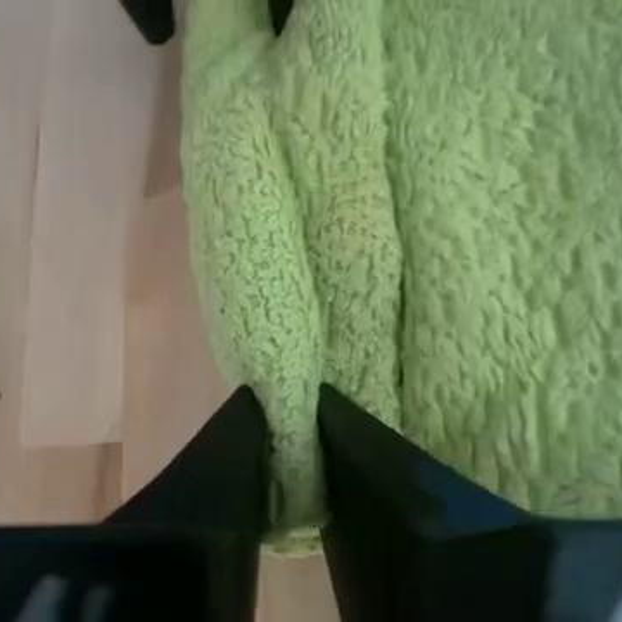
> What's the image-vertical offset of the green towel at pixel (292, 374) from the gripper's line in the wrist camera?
Just 11 mm up.
